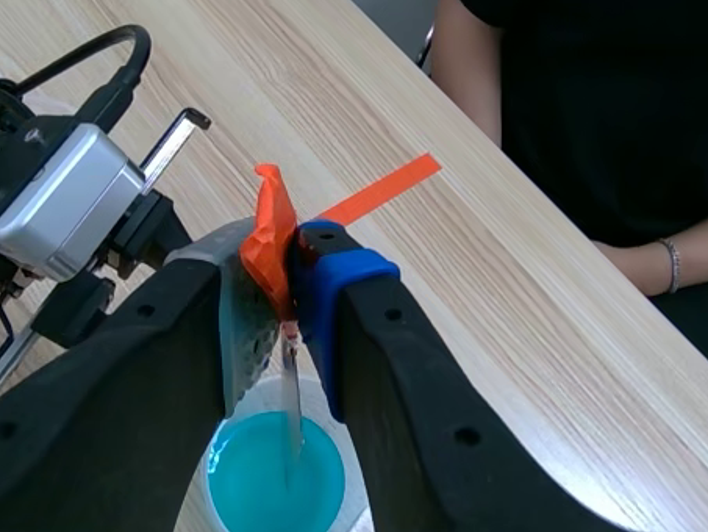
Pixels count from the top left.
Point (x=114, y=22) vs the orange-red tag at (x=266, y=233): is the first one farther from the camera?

yes

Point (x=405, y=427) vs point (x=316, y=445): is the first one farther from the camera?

no

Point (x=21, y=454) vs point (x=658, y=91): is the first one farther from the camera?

no

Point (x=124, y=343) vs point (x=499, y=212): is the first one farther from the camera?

no

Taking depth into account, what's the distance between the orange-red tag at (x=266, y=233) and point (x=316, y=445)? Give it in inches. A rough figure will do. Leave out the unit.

12

